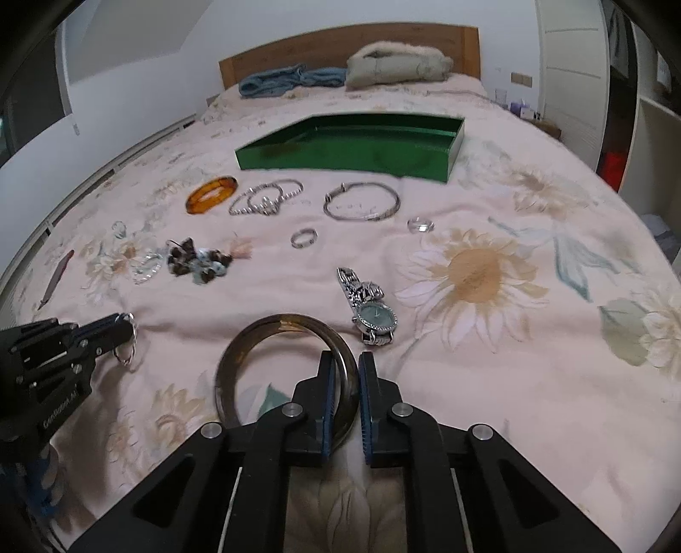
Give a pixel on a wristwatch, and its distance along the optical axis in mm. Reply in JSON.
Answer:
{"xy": [370, 309], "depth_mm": 143}

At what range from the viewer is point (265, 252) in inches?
7.62

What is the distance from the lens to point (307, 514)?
0.077 meters

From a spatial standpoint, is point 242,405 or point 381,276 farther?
point 381,276

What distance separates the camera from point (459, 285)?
14.4 cm

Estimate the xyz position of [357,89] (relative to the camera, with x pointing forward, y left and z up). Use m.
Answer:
(1.033, -0.055, 1.003)

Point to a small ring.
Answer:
(304, 237)

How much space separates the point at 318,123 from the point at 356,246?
41.5cm

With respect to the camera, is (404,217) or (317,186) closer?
(404,217)

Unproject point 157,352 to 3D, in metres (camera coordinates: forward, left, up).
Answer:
(0.141, 0.128, -0.043)

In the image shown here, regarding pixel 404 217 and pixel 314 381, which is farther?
pixel 404 217

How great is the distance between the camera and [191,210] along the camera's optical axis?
10.83 inches

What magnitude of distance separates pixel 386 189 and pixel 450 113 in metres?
0.517

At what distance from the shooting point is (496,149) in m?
0.289

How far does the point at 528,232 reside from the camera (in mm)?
167

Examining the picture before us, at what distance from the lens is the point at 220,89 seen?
4.941 feet

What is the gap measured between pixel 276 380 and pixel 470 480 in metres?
0.101

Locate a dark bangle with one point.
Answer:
(285, 374)

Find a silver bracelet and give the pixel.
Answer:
(362, 202)

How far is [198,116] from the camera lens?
5.630 feet

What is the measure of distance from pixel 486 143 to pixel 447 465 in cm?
41.4
